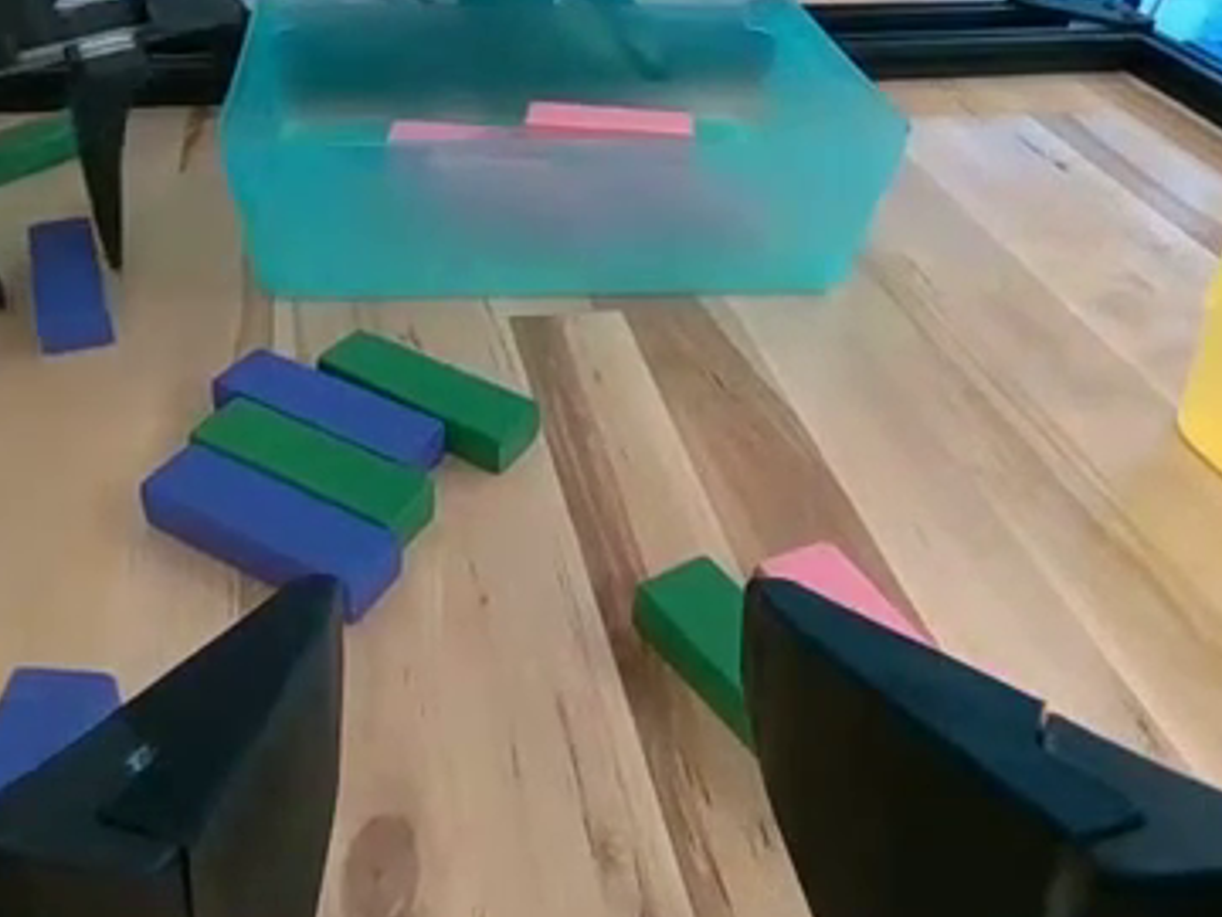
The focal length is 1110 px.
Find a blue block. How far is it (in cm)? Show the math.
Pixel: (222, 504)
Edge pixels: (251, 571), (289, 488)
Size in the image = √((289 - 251)² + (571 - 488)²) = 91 px
True size ≈ 2.6 cm
Depth = focal length · true size / size in the image = 1110 · 2.6 / 91 = 31.7 cm
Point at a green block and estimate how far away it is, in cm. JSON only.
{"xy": [487, 416], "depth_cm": 34.9}
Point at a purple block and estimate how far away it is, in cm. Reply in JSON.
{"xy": [381, 426], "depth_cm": 34.2}
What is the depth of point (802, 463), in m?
0.354
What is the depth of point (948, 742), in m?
0.072
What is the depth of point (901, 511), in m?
0.337
